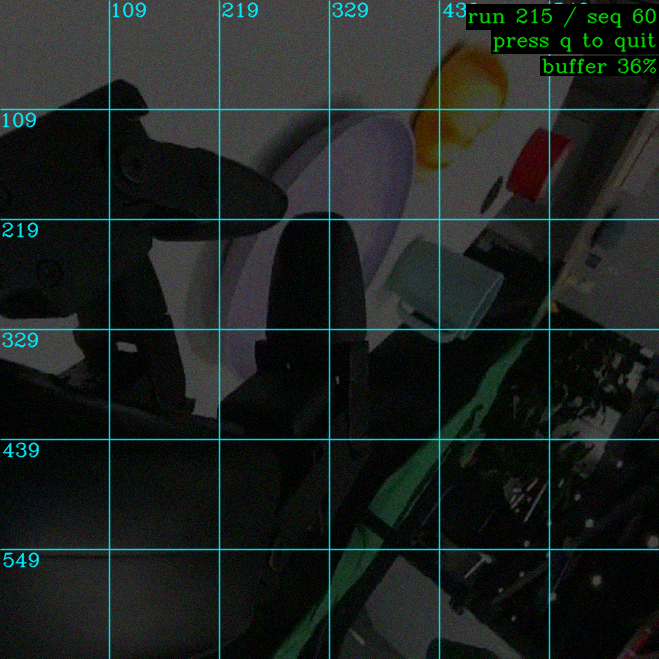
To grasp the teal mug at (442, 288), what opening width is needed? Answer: 11.2 centimeters.
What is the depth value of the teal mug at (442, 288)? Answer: 54.0 centimeters.
